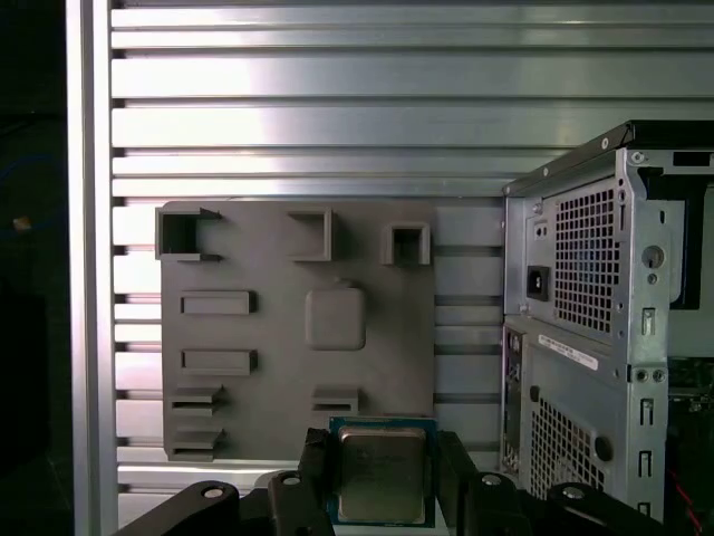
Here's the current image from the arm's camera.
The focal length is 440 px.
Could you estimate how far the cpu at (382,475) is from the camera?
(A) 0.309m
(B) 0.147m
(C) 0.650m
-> B
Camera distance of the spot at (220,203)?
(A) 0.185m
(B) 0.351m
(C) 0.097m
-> B
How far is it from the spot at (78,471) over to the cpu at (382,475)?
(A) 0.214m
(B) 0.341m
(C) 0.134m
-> B
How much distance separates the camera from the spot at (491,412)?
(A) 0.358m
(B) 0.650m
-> A
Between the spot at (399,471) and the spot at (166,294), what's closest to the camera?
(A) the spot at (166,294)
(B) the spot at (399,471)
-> B
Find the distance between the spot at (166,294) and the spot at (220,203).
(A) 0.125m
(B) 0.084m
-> B
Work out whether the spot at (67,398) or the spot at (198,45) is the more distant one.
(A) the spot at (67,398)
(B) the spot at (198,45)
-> A
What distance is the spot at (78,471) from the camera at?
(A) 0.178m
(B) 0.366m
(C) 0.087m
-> B
